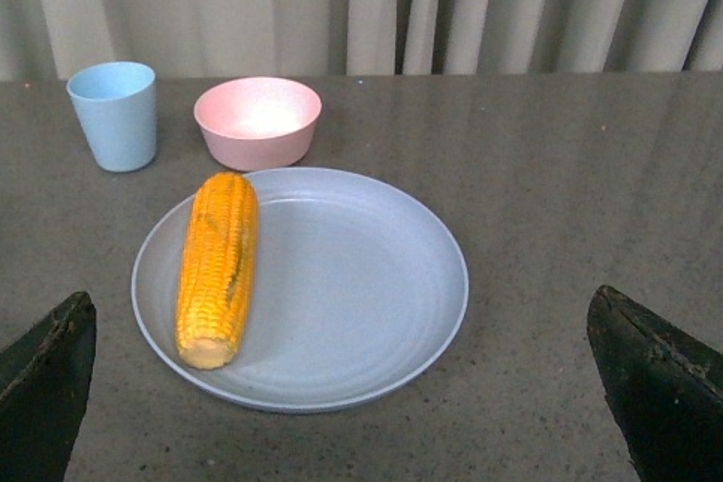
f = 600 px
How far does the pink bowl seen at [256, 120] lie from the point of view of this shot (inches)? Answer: about 23.7 in
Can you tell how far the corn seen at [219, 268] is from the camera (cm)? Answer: about 37.3 cm
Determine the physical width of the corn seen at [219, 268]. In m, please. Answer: about 0.046 m
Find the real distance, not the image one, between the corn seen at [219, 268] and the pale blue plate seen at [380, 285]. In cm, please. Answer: about 11.7 cm
